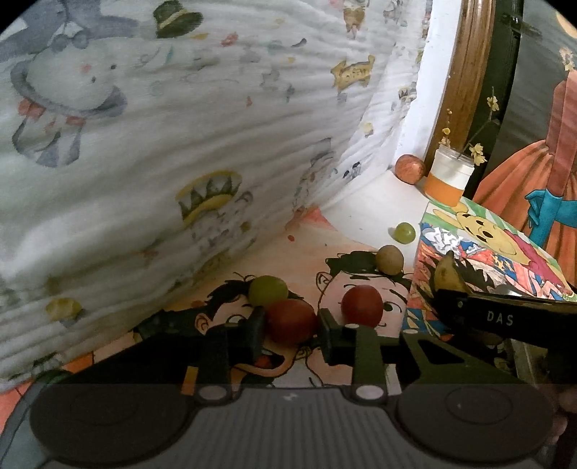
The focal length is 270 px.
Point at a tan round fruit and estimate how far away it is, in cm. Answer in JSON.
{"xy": [389, 258], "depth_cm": 23.6}
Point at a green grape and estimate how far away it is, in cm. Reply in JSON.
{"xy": [267, 290], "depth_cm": 17.3}
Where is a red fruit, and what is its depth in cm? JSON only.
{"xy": [361, 305], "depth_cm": 17.3}
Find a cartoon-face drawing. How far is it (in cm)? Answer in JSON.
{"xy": [351, 269], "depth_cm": 24.2}
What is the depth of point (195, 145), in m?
0.09
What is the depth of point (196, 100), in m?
0.08
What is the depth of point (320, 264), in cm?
23.7
